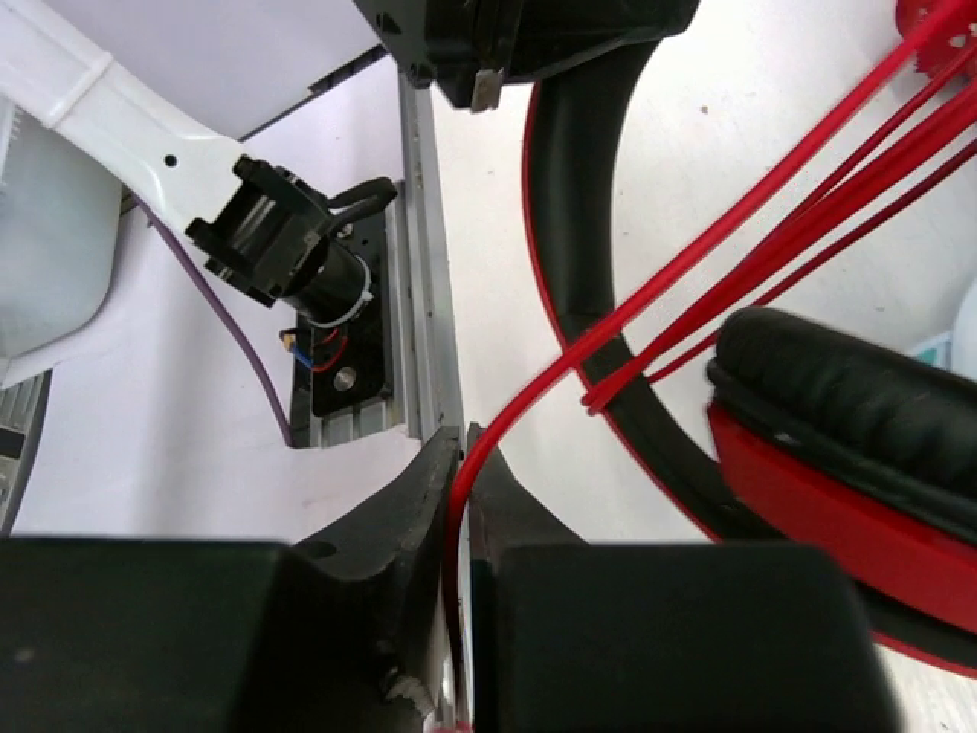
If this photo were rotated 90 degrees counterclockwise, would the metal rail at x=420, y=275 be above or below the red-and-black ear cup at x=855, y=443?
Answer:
below
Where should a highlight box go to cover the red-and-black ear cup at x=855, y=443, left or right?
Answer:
right
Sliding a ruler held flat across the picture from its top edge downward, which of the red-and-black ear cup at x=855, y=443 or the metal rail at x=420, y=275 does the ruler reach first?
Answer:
the metal rail
